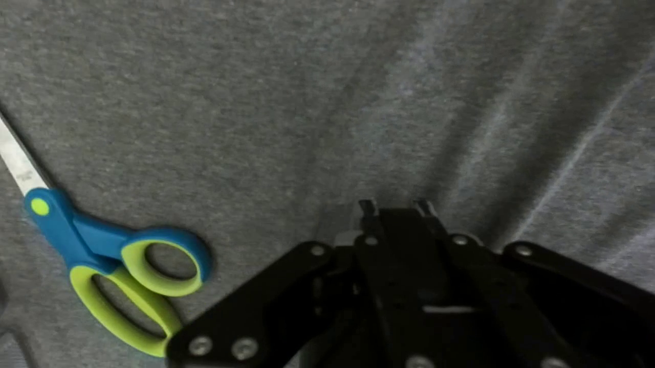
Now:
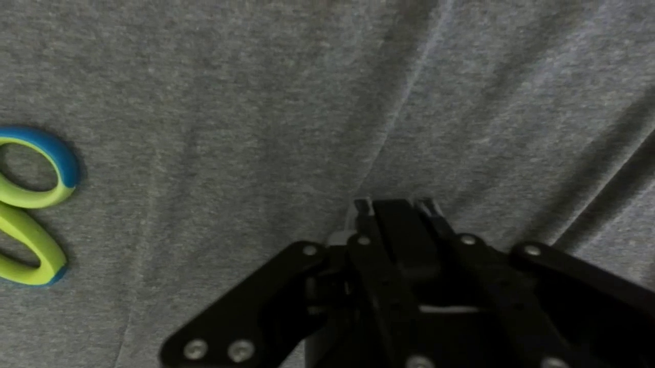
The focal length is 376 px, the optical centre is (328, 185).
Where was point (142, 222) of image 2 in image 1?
hidden
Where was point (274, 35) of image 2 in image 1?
[401, 174]
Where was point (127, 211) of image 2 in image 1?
hidden
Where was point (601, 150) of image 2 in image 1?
out of view
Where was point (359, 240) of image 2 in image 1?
on the gripper
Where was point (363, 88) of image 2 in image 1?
[475, 223]
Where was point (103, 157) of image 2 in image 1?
[233, 257]
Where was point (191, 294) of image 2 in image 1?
out of view
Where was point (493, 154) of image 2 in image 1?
hidden
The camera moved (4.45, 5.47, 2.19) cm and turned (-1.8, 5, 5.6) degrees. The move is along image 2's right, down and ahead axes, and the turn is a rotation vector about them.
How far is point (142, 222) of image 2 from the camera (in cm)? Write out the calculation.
Match in image 1: hidden, so can't triangulate
Depth ~ 20.3 cm
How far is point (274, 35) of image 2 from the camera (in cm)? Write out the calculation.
Match in image 1: (401, 174)
Lens distortion: small
Corrected for the turn = (401, 174) rotated by (1.8, -5, -5.6) degrees = (366, 157)
Disparity in y = 157 - 35 = 122 px
Pixels from centre = 157 - 185 = -28 px
Depth = (focal length * move down - pixels from centre * move ahead) / disparity = (376 * 5.47 - (-28) * 2.19) / 122 = (2056.72 - (-61.32)) / 122 = 2118.04 / 122 = 17.4 cm
